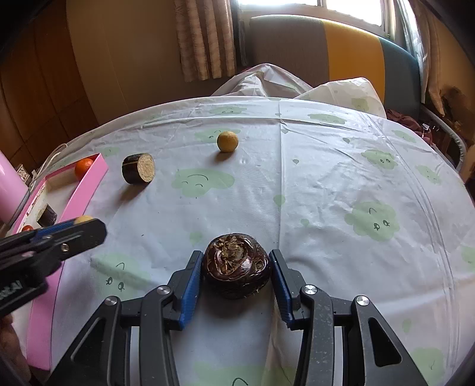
- Could you tell me the width of the dark brown round fruit, in centimeters? Number only.
= 4.0
